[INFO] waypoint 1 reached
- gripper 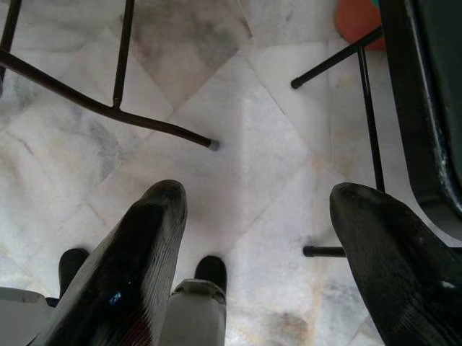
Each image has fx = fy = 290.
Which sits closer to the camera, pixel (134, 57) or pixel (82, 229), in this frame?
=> Pixel (82, 229).
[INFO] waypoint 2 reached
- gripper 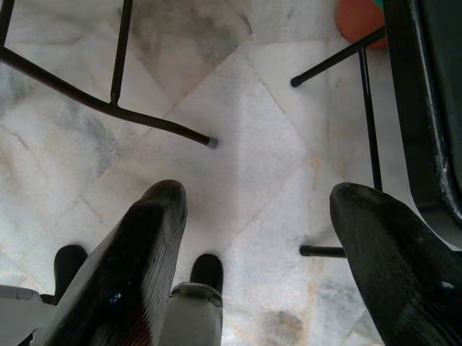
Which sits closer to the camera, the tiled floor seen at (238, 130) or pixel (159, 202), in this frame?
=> Pixel (159, 202).
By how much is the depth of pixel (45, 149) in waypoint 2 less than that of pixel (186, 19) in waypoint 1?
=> 0.102 m.
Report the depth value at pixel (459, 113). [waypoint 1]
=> 0.279 m.
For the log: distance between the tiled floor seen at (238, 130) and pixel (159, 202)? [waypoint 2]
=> 0.632 m.
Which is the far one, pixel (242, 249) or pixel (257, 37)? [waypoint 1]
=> Pixel (257, 37).
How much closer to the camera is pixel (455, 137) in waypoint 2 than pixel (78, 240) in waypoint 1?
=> 0.366 m.
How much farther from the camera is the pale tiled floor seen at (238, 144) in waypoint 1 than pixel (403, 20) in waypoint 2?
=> 0.392 m.
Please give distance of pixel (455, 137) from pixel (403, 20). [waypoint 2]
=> 0.134 m.
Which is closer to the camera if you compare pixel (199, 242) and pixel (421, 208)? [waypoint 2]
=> Pixel (421, 208).
